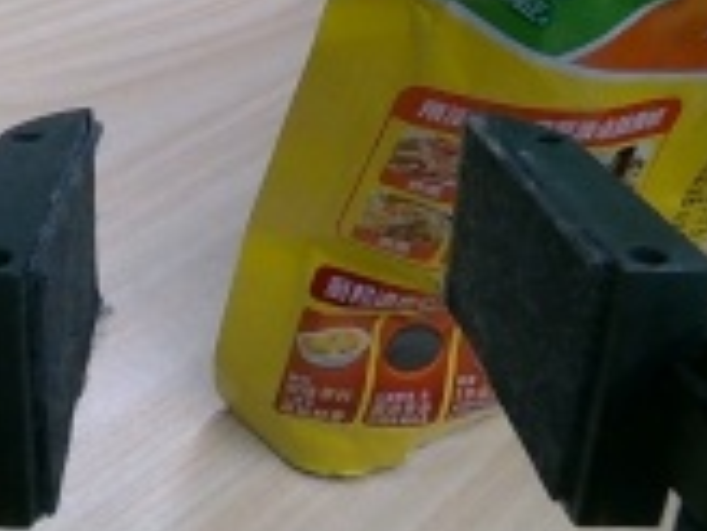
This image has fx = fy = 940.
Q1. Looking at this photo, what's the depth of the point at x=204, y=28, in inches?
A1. 11.7

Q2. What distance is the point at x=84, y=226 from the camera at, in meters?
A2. 0.099

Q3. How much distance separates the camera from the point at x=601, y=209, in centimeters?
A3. 8.9

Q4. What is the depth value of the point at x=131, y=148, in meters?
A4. 0.247

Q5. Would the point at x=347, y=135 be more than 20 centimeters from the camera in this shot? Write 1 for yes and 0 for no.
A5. 0

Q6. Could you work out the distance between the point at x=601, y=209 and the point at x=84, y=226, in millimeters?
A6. 53

